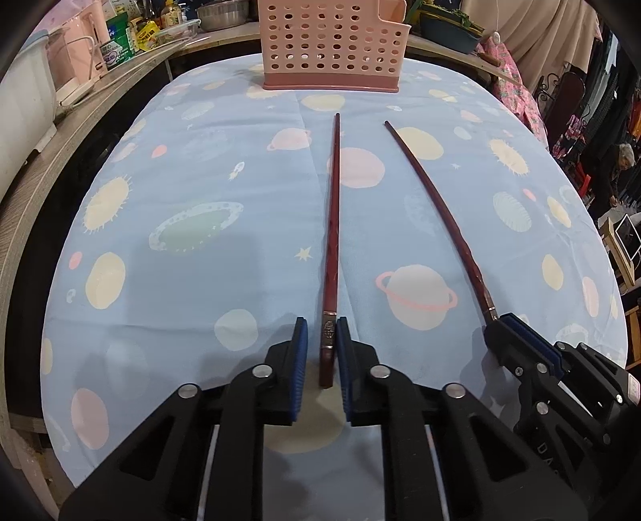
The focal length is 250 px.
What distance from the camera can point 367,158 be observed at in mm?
193

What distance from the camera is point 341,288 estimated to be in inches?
5.49

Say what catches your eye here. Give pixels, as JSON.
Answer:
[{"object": "wooden counter", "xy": [80, 116]}, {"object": "pink perforated utensil basket", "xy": [330, 46]}]

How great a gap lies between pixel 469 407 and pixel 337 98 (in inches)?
11.95

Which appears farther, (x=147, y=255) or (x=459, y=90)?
(x=459, y=90)

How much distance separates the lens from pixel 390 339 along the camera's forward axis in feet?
0.413

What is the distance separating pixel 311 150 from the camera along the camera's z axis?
7.72 inches

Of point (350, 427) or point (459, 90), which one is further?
point (459, 90)

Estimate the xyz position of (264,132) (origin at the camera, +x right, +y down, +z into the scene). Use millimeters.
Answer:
(-55, -122, 209)

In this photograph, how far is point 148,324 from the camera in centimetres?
12.2

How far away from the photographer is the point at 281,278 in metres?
0.141

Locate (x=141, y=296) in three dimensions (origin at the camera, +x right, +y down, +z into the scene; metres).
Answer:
(-0.120, 0.024, 0.130)

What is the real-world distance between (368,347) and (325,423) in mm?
51

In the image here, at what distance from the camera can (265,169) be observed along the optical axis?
0.183 m

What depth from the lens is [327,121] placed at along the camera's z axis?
219mm

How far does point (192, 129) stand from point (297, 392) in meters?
0.271

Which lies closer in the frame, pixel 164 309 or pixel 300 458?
pixel 300 458

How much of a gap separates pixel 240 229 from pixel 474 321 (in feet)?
0.536
